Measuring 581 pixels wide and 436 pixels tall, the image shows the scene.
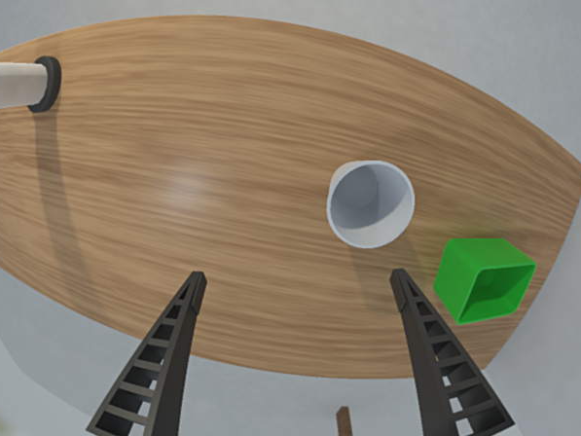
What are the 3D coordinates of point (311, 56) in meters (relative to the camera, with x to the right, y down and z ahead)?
(0.022, -0.174, 0.244)

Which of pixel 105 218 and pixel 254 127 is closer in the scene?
pixel 254 127

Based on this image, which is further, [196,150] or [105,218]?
[105,218]

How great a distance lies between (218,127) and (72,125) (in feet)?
0.775

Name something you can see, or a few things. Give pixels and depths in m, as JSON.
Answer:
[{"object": "bin", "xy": [489, 284], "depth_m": 0.345}, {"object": "cup", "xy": [369, 202], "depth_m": 0.298}]

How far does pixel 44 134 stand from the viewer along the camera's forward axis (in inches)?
10.61

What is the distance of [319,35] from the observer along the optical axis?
0.235m

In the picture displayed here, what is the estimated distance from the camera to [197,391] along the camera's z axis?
5.759ft

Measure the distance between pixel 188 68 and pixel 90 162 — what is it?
0.193 meters

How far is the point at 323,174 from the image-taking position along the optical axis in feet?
0.957

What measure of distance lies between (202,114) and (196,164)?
6.0cm

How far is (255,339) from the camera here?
38.7 cm

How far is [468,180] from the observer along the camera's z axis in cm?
28.7

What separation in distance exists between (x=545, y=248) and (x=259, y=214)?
0.524m

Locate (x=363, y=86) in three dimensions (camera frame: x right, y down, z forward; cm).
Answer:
(7.9, -14.5, 25.4)

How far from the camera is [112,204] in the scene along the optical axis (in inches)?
12.19

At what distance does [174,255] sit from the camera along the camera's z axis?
0.335 meters

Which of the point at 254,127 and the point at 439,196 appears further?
the point at 439,196
